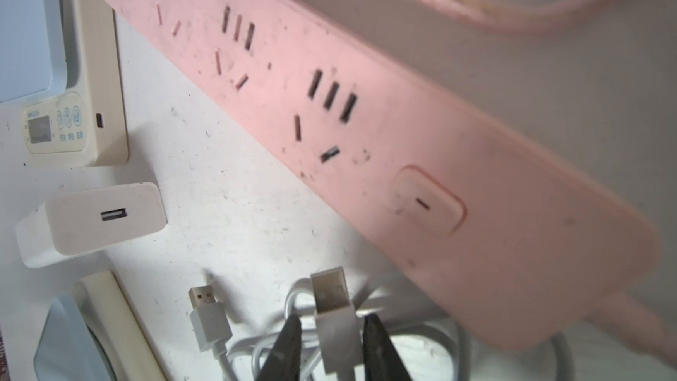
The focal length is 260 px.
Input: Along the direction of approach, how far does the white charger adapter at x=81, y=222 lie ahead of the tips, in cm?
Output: 4.8
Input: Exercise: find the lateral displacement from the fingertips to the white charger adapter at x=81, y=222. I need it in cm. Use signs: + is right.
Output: -13.0
